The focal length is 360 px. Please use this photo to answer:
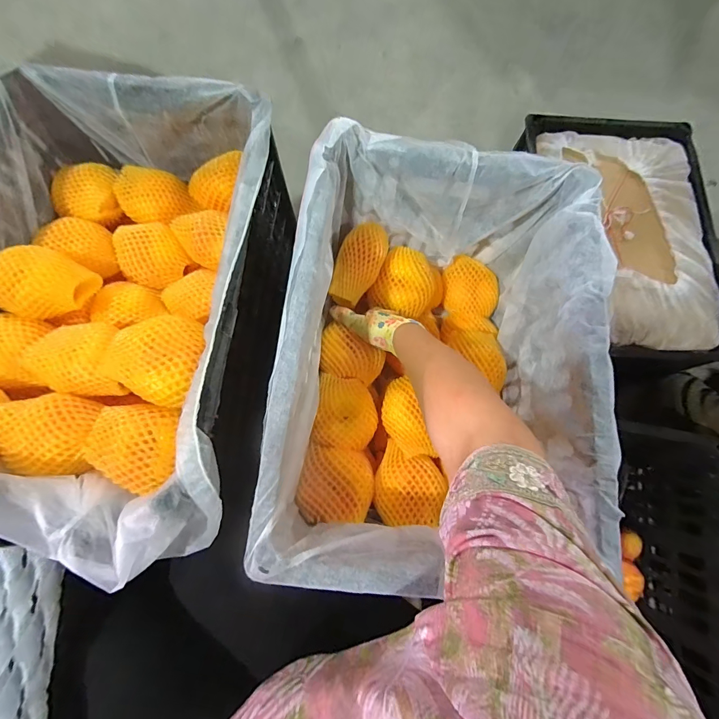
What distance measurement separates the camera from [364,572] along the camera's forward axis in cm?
31.6

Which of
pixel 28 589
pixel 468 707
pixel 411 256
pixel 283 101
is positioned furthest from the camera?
pixel 283 101

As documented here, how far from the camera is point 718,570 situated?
552 mm

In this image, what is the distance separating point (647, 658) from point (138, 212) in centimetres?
65.7

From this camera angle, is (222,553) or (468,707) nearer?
(468,707)

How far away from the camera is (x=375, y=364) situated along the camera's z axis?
50.6cm

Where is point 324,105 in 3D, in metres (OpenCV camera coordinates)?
(-0.106, -0.774, 1.101)

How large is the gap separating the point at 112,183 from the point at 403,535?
0.596 metres

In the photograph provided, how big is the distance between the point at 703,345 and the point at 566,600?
66.9 centimetres

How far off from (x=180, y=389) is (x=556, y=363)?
425mm

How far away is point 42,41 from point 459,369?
1701mm

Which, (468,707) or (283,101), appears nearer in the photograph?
(468,707)

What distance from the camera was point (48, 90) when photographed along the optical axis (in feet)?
1.537

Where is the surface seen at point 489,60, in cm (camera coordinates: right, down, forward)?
(40.7, -93.5, 113.0)

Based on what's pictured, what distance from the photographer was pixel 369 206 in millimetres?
507

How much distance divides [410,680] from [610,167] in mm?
882

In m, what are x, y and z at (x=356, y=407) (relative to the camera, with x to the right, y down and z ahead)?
(-0.003, 0.063, 0.477)

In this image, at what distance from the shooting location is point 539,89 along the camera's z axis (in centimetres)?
111.3

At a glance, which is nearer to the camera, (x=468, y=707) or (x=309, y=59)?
(x=468, y=707)

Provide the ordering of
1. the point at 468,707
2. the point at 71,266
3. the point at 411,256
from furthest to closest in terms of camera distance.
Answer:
the point at 411,256 → the point at 71,266 → the point at 468,707

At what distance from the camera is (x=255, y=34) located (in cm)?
115.8

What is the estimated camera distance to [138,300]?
468mm

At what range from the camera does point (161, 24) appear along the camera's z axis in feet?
3.887
